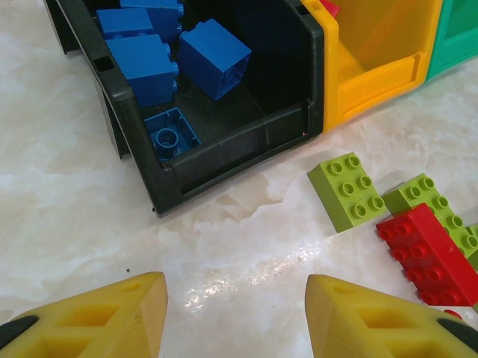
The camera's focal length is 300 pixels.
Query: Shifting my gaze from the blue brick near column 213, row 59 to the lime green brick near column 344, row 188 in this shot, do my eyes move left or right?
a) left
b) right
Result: b) right
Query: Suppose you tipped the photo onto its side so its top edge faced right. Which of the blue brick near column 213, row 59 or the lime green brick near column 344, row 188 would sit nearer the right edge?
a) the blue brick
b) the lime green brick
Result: a) the blue brick
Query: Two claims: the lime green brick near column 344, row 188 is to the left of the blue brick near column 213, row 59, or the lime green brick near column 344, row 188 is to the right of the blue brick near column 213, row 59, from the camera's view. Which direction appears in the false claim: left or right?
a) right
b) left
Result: b) left
